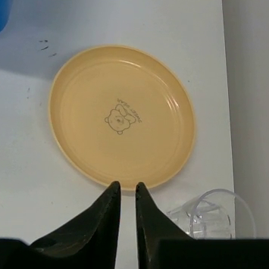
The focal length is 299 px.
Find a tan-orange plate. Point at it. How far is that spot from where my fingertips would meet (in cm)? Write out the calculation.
Where the fingertips would meet: at (127, 188), depth: about 14.9 cm
Tan-orange plate: at (121, 114), depth: about 39.8 cm
Forward = object depth - fingertip depth = 39.8 - 14.9 = 24.9 cm
Right of the fingertips: about -1.8 cm
Down from the fingertips: about -6.6 cm
Total distance = sqrt(forward^2 + right^2 + down^2) = sqrt(24.9^2 + (-1.8)^2 + (-6.6)^2) = 25.8 cm
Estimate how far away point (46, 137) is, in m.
0.36
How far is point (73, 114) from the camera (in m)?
0.37
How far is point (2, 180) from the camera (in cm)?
32.6
